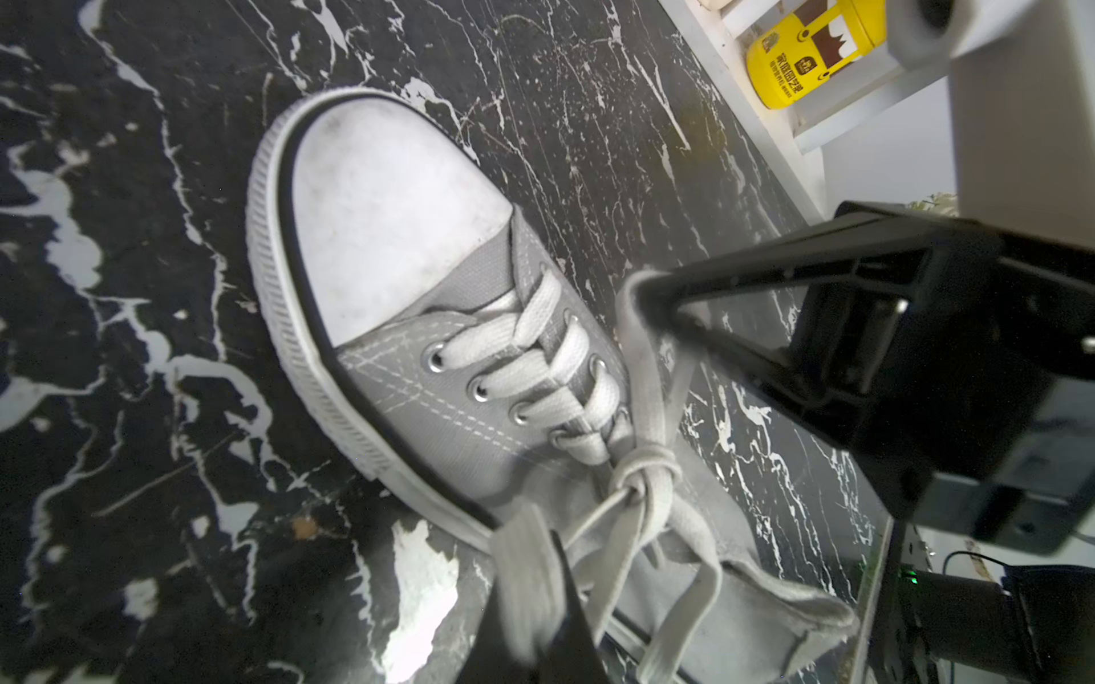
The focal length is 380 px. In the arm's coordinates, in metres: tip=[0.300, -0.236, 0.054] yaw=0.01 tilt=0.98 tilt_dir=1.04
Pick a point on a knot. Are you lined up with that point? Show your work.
Knot: pixel (643, 468)
Going straight down, the gripper lands at: (477, 534)
Error right in the image ≈ 0.042 m
Error up in the image ≈ 0.018 m
Image right, in the arm's axes = (cos(yaw), sin(yaw)) = (cos(0.01), sin(0.01)) = (1.000, 0.010)
Image up, in the arm's axes = (-sin(yaw), cos(yaw)) = (-0.010, 1.000)
Move = error right × image right + error up × image up = 0.042 × (1.000, 0.010) + 0.018 × (-0.010, 1.000) = (0.042, 0.018) m
Target = tip + move = (0.300, -0.236) + (0.042, 0.018) = (0.342, -0.218) m
Distance to move = √(0.042² + 0.018²) = 0.046 m
Lined up (within 0.02 m)? 0.046 ≥ 0.02, so no
